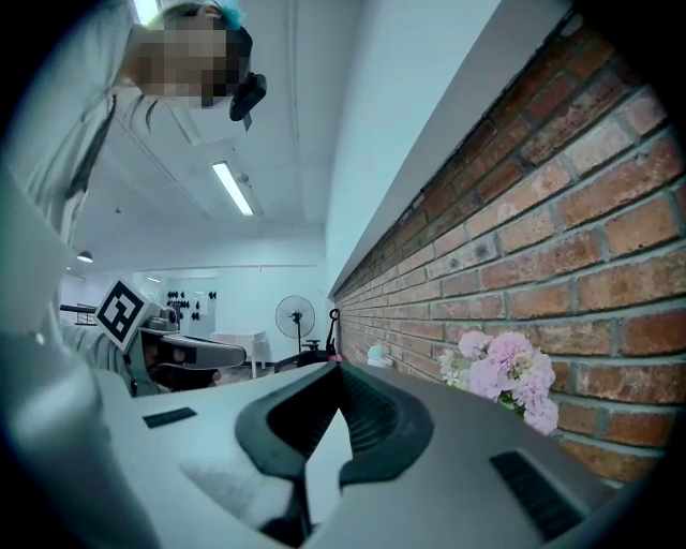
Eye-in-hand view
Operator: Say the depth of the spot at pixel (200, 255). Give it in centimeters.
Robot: 301 centimeters
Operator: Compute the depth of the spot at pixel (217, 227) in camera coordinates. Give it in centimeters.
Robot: 317 centimeters
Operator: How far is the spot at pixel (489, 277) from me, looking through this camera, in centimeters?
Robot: 26 centimeters
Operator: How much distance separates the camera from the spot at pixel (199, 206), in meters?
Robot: 2.54 meters
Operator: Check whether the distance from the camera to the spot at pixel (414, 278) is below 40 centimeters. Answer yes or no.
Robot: no
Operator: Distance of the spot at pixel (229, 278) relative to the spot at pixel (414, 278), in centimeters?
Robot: 362 centimeters
